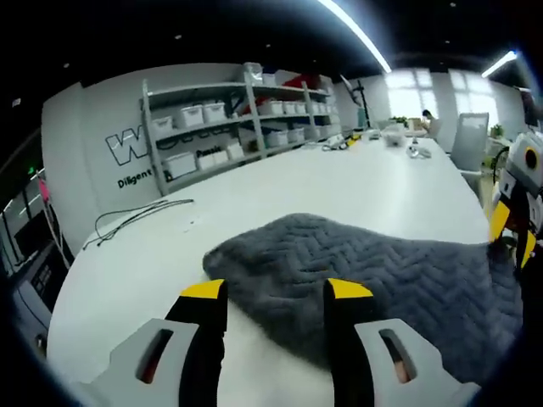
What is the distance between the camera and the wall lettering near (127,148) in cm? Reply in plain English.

The depth of the wall lettering near (127,148) is 177.2 cm.

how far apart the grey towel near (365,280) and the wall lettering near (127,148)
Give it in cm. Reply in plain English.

The real-world distance between the grey towel near (365,280) and the wall lettering near (127,148) is approximately 276.5 cm.

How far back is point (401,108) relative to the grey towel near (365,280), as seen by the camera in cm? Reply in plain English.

Along the depth axis, point (401,108) lies beyond the grey towel near (365,280) by 367.9 cm.

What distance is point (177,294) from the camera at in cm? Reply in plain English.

In camera coordinates, point (177,294) has a depth of 19.2 cm.

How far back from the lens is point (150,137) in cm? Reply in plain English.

The camera sees point (150,137) at a depth of 151.6 cm.

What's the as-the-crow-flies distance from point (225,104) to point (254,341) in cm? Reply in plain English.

Point (225,104) and point (254,341) are 324.7 cm apart.

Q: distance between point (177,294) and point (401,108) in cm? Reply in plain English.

The distance separating point (177,294) and point (401,108) is roughly 607.1 cm.

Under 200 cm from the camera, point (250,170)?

Yep.

